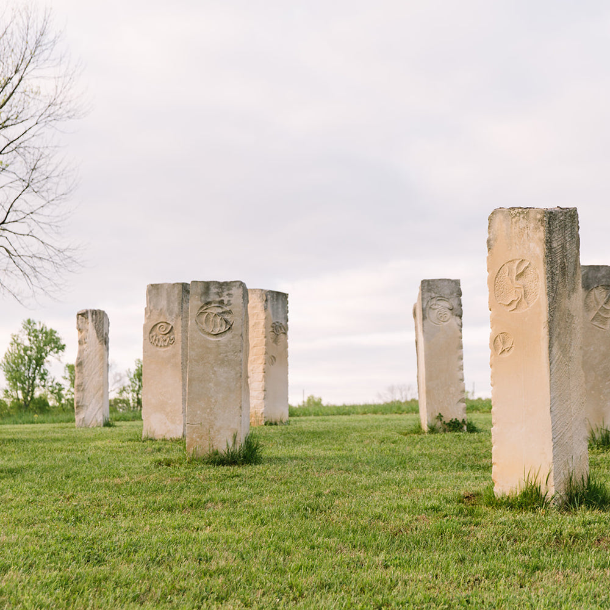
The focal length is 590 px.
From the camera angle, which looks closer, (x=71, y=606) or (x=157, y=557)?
(x=71, y=606)

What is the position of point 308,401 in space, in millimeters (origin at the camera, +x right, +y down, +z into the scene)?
(117, 3358, 20594)

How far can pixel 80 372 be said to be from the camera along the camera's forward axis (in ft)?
47.2

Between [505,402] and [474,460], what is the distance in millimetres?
2798

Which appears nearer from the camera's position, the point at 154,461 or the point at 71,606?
the point at 71,606

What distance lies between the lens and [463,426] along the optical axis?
402 inches

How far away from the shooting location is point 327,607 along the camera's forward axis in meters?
3.08

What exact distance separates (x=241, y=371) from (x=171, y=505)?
6.70ft

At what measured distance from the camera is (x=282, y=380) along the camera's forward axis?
45.2 feet

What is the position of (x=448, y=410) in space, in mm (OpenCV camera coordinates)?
(2469, 1827, 10234)

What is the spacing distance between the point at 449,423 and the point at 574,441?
218 inches

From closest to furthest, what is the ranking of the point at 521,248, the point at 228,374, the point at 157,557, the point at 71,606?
1. the point at 71,606
2. the point at 157,557
3. the point at 521,248
4. the point at 228,374

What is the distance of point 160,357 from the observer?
32.7 ft

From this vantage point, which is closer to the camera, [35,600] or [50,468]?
[35,600]

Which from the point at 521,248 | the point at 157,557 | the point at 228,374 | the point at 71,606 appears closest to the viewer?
the point at 71,606

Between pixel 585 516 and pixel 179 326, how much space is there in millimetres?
7049

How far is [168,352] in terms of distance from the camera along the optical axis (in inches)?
391

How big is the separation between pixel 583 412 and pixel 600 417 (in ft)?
14.0

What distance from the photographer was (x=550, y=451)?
4.63m

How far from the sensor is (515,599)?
3.24 metres

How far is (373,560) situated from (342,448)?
4563mm

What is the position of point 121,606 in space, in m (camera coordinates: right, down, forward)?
(-0.97, 1.59, 3.12)

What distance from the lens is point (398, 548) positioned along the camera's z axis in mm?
3988
